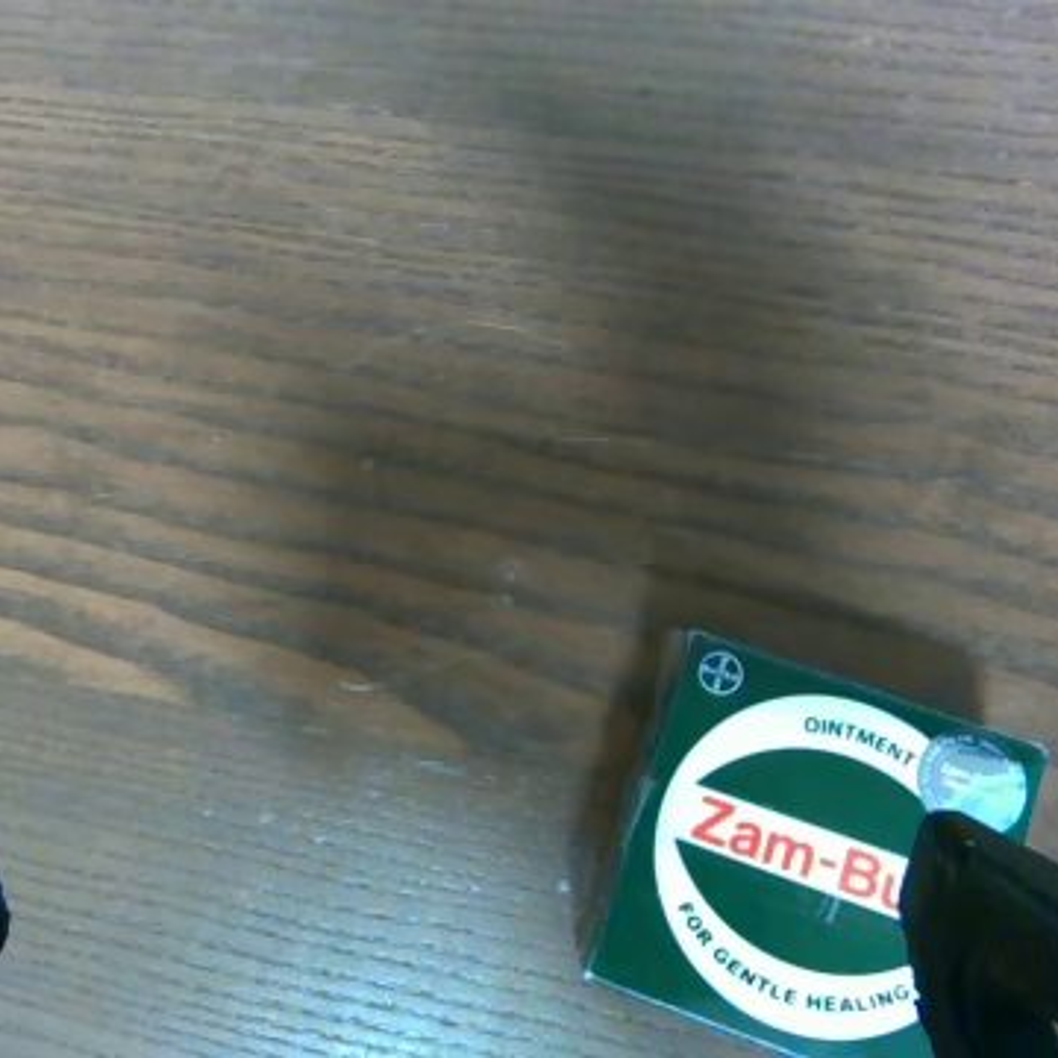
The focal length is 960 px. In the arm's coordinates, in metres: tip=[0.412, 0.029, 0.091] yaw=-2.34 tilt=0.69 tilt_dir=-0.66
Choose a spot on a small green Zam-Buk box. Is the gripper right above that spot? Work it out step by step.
Small green Zam-Buk box: pixel (803, 765)
Where the gripper would land: (463, 813)
Error right in the picture ≈ 0.060 m
Error up in the picture ≈ 0.011 m
Picture right, in the arm's axes = (cos(yaw), sin(yaw)) = (cos(-2.34), sin(-2.34)) = (-0.696, -0.718)
Picture up, in the arm's axes = (-sin(yaw), cos(yaw)) = (0.718, -0.696)
Move = error right * picture right + error up * picture up = 0.060 * (-0.696, -0.718) + 0.011 * (0.718, -0.696) = (-0.034, -0.051) m
Goal = tip + move = (0.412, 0.029) + (-0.034, -0.051) = (0.378, -0.022) m
Distance to move = sqrt((-0.034)^2 + (-0.051)^2) = 0.061 m
Lined up (within 0.02 m)? 0.061 >= 0.02, so no
